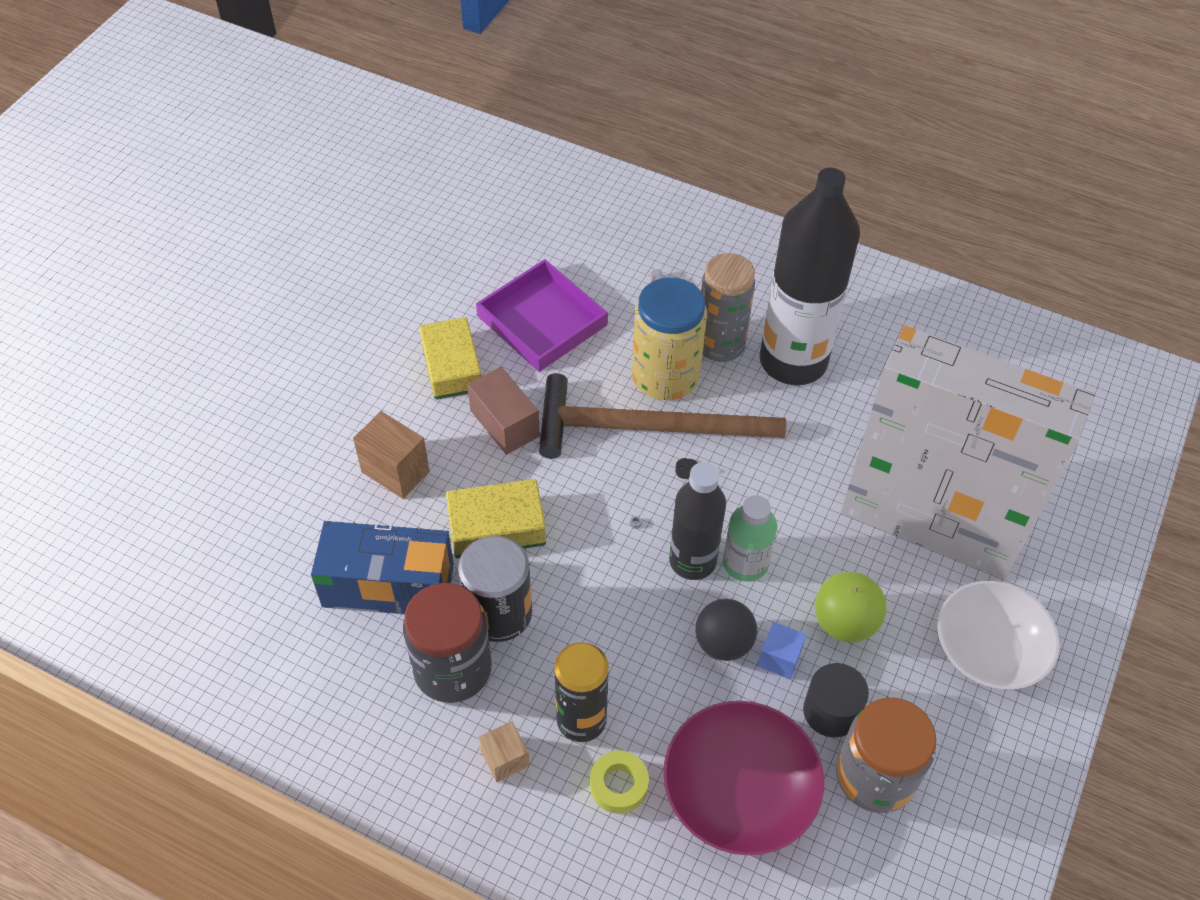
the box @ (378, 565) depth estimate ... 4.7 feet
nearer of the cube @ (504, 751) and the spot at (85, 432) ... the cube @ (504, 751)
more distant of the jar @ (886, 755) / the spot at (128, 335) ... the spot at (128, 335)
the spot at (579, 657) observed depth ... 4.3 feet
